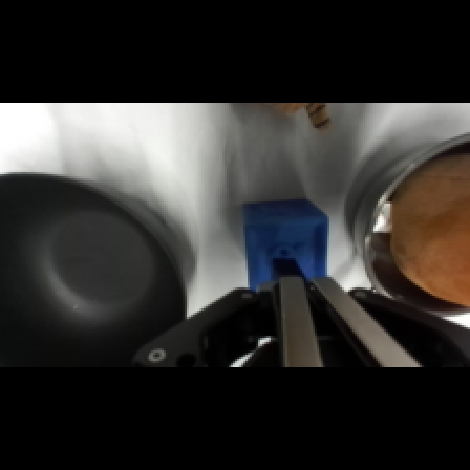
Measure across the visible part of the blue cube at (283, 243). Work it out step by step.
Real size ≈ 5.4 cm
Edges: (245, 246), (325, 240)
Size in pixels = √((325 - 245)² + (246 - 240)²) = 80 px
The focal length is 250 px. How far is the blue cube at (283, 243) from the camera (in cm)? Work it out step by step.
Distance = focal length × real size / size in pixels = 250 × 5.4 / 80 = 16.9 cm
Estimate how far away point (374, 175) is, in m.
0.205
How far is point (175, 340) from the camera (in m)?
0.086
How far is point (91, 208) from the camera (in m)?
0.213
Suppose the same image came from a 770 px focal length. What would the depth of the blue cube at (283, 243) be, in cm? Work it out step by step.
Distance = focal length × real size / size in pixels = 770 × 5.4 / 80 = 52.0 cm
